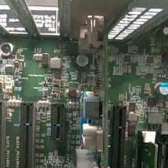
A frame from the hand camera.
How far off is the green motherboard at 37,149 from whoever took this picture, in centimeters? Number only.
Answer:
21.0
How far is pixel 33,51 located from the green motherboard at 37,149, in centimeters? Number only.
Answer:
6.8
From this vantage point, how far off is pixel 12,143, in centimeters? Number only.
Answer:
20.8
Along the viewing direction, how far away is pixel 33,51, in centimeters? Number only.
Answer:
21.1
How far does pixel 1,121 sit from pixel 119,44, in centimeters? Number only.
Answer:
9.6
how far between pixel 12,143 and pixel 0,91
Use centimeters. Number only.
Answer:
3.6
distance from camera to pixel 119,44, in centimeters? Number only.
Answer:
21.5
